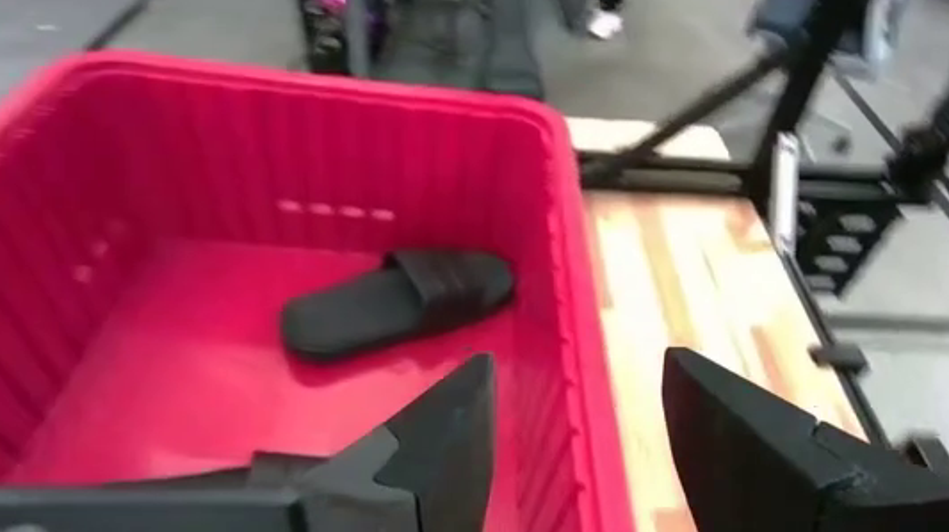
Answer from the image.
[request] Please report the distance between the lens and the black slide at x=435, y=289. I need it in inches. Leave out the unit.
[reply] 22.1
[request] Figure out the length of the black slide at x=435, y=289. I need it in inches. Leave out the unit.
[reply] 9.1
